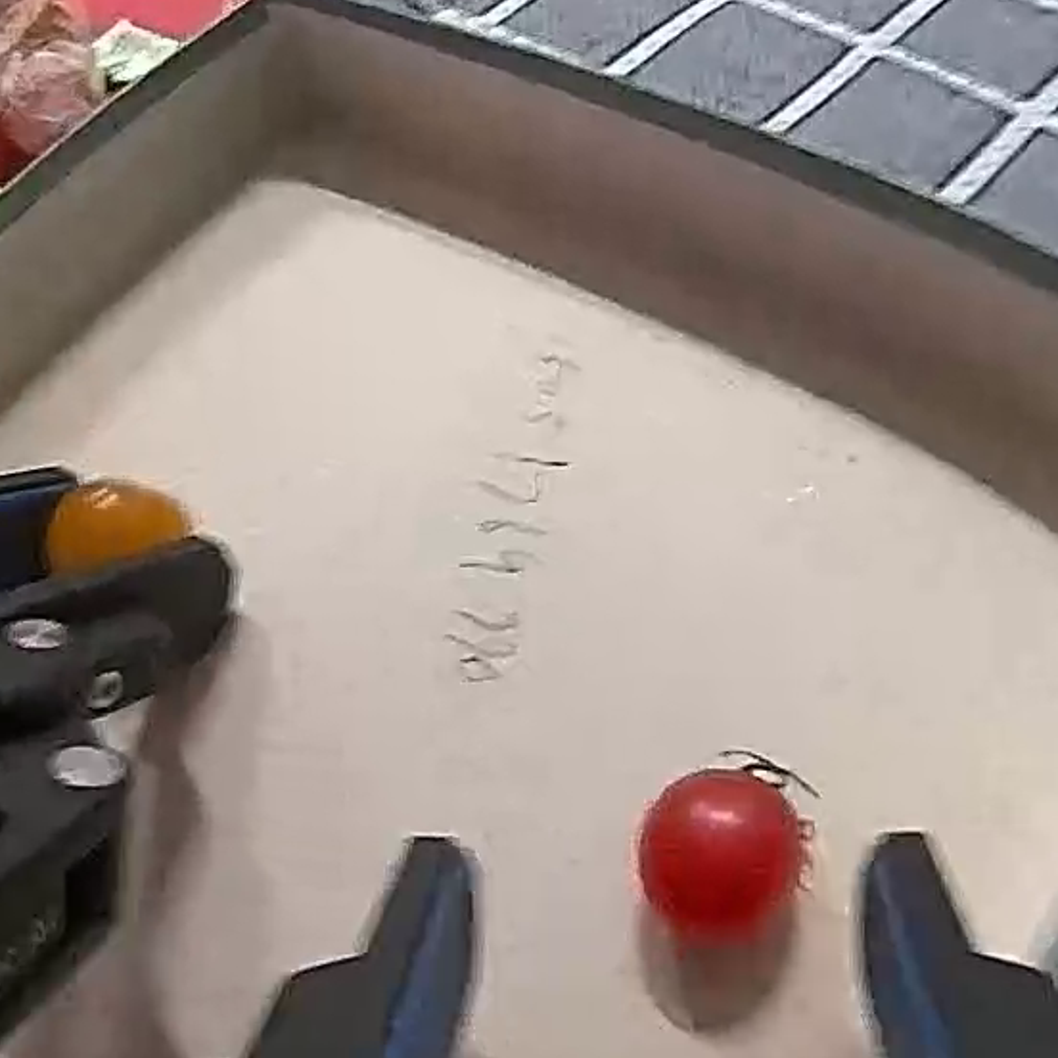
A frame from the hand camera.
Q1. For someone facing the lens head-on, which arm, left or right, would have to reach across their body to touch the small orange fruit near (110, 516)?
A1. Left.

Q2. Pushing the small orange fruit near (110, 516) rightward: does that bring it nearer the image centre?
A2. Yes.

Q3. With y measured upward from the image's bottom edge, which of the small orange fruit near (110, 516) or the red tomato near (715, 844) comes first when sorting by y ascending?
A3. The red tomato.

